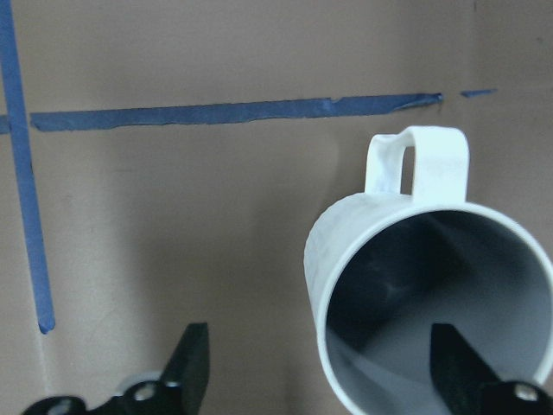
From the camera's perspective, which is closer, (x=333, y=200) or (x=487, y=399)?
(x=487, y=399)

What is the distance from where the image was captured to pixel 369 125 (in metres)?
0.213

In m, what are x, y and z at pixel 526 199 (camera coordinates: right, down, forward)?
(0.135, -0.004, 0.219)

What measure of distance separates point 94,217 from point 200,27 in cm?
11.6

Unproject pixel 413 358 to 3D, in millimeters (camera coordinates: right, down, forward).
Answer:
(60, 68, 180)

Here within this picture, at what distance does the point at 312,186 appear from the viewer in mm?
217

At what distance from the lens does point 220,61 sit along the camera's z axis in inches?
8.21

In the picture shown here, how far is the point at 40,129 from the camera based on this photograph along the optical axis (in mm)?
212

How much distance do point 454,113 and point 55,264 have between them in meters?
0.233

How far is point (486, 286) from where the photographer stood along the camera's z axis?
168mm

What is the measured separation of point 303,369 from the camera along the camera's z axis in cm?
23.2

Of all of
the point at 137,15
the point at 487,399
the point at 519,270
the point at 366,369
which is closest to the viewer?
the point at 487,399

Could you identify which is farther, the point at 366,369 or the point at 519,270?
the point at 366,369

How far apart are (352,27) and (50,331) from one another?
236 mm

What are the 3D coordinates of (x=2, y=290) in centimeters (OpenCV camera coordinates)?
(-15.7, 4.8, 22.4)

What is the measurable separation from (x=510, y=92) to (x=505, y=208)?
0.205 feet

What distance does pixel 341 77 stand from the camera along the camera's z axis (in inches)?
8.27

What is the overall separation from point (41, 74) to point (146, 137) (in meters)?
0.063

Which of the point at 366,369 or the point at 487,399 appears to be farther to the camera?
the point at 366,369

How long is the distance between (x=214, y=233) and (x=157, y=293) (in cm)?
4.8

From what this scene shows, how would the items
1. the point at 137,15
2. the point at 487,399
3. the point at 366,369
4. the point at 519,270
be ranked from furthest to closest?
the point at 137,15 > the point at 366,369 > the point at 519,270 > the point at 487,399

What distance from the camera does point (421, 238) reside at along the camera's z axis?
0.214m

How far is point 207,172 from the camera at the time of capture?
0.216 metres
